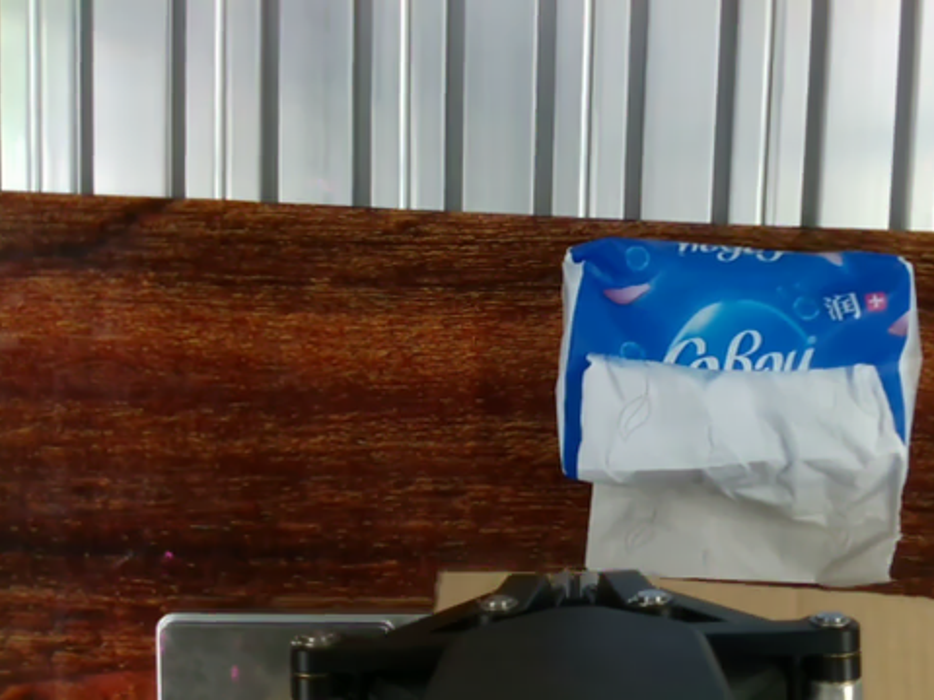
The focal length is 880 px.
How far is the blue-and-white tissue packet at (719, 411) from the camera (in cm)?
35.4
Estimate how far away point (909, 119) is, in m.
0.398
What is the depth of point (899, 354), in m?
0.360
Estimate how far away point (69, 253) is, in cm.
39.0
